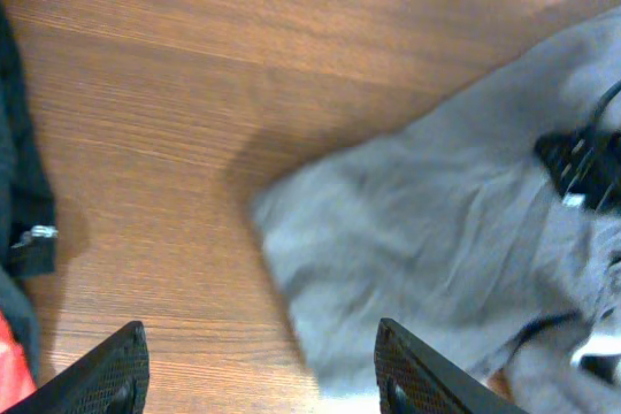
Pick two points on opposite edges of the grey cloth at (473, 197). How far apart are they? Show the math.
Real span ≈ 23.0 cm
Endpoints: (438, 107), (525, 327)
Apparent span = √((525 - 438)² + (327 - 107)²) = 237 px
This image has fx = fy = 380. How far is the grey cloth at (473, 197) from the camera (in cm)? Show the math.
Distance = focal length × real span / apparent span = 380 × 23.0 / 237 = 36.9 cm
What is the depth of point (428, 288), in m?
0.355
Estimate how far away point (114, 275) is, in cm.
32.5
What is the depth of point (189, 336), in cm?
32.9
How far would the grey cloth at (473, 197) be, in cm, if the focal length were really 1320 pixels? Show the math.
Distance = focal length × real span / apparent span = 1320 × 23.0 / 237 = 128.1 cm
